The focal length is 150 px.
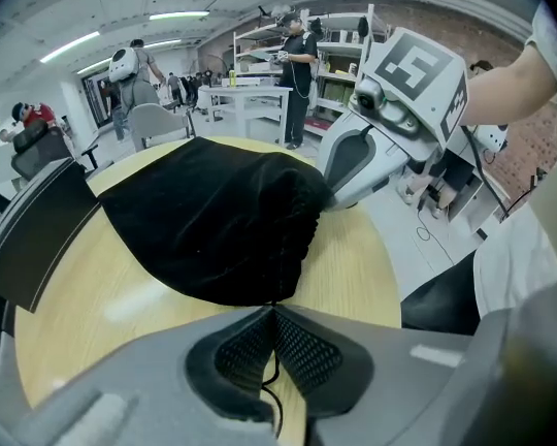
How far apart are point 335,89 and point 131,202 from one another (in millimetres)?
2754

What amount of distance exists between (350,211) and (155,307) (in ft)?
0.805

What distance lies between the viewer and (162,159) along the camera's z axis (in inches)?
9.71

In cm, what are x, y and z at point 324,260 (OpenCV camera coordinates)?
(4.6, 3.8, 15.2)

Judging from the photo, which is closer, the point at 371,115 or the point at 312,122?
the point at 371,115

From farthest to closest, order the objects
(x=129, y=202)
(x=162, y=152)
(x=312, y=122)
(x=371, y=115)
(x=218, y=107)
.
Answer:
(x=312, y=122), (x=218, y=107), (x=162, y=152), (x=129, y=202), (x=371, y=115)

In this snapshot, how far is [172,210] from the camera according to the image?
15.9 cm

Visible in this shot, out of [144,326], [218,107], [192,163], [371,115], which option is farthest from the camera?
[218,107]

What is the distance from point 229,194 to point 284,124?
163.7 cm

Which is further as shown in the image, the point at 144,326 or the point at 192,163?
the point at 192,163

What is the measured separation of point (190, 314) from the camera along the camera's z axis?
103 millimetres

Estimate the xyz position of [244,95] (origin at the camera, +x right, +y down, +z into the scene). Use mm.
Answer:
(-250, -1006, 1016)

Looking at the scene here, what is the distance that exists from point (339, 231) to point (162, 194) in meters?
0.230

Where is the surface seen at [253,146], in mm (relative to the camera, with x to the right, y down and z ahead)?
(-53, -167, 316)

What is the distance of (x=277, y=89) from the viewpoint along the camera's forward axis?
1145mm

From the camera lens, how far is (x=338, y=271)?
14.5cm

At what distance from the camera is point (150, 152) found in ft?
0.954

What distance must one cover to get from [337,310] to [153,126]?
152.2cm

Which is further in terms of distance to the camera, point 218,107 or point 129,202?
point 218,107

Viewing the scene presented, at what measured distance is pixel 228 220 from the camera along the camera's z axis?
0.154 meters

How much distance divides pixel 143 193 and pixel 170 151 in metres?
0.179

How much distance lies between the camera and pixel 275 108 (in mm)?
1338

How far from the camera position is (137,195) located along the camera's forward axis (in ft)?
0.556
